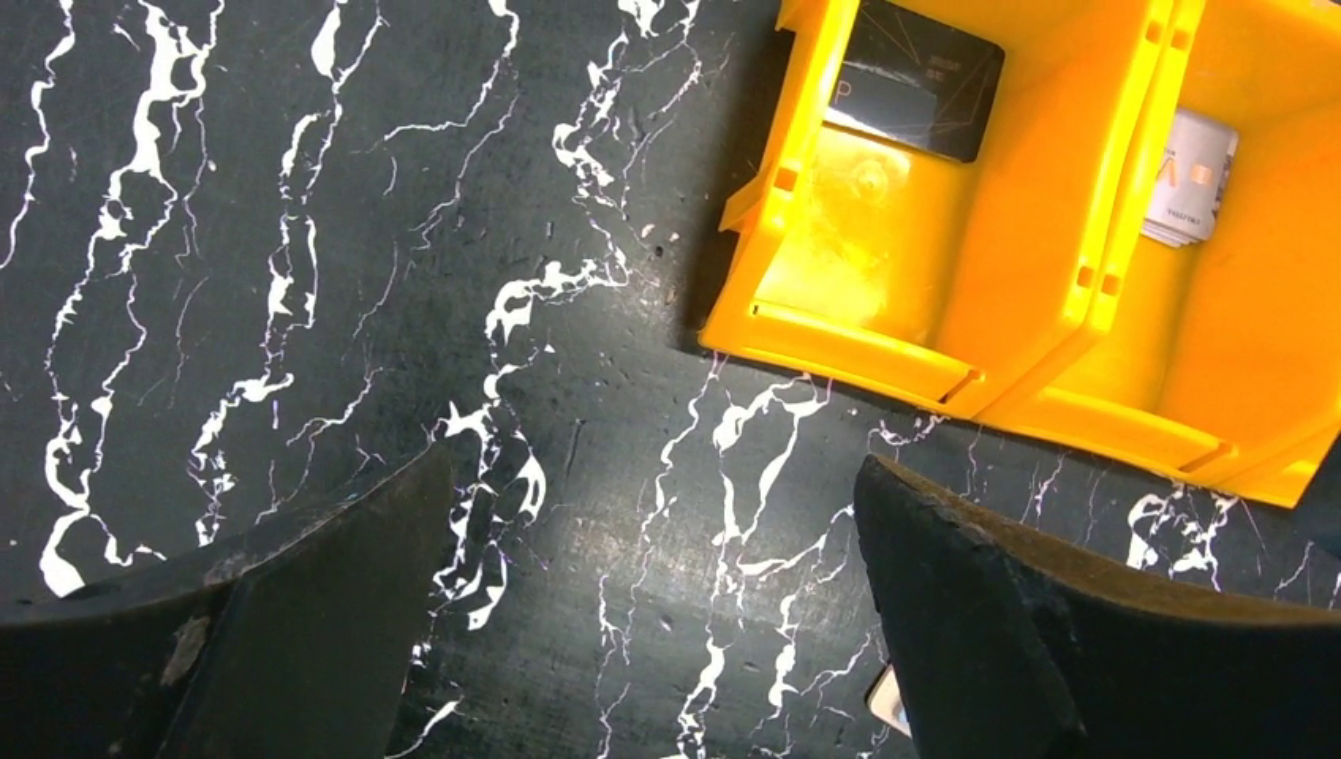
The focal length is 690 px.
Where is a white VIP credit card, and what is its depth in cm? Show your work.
Pixel: (1199, 151)
Endpoints: (1173, 246), (1209, 118)
Span in pixels = √((1209 - 1173)² + (246 - 118)²) = 133 px
Actual span ≈ 6.0 cm
Depth = focal length · actual span / span in pixels = 690 · 6.0 / 133 = 31.1 cm
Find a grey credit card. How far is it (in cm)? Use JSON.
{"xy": [914, 90], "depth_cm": 29.8}
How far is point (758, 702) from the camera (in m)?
0.310
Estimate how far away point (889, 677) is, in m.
0.315
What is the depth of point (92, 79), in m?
0.257
